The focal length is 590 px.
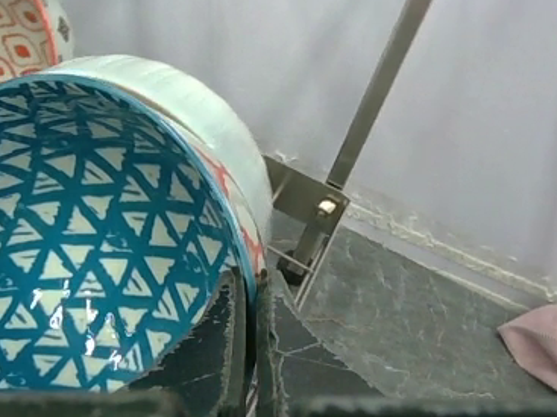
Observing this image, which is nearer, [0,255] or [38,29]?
[0,255]

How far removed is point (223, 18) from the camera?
363mm

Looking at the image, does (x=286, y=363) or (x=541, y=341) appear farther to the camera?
(x=541, y=341)

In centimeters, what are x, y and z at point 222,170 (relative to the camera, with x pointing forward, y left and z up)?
(15.0, 1.4, 1.0)

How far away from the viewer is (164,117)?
0.147m

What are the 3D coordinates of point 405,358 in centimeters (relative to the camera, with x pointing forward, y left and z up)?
(34.3, -7.4, -8.7)

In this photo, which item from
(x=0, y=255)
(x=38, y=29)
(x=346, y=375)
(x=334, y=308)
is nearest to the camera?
(x=346, y=375)

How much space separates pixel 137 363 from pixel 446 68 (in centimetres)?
24.4

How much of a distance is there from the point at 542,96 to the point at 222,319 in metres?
0.286

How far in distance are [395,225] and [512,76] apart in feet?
0.407

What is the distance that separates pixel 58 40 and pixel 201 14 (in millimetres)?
124

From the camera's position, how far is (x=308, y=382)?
80 millimetres

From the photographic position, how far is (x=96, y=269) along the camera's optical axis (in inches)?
7.32

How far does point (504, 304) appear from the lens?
0.403 meters

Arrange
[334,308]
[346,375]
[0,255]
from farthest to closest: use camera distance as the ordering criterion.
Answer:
[334,308], [0,255], [346,375]

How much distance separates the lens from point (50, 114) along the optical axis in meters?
0.161

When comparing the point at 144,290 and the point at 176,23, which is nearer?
the point at 144,290

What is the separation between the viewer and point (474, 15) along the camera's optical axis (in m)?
0.316

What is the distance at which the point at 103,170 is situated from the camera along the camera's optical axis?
6.94 inches

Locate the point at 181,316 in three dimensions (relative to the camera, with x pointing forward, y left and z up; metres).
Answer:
(0.184, 0.030, -0.034)

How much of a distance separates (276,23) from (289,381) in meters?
0.304

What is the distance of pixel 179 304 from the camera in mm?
185

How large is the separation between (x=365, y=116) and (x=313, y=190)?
5.0cm
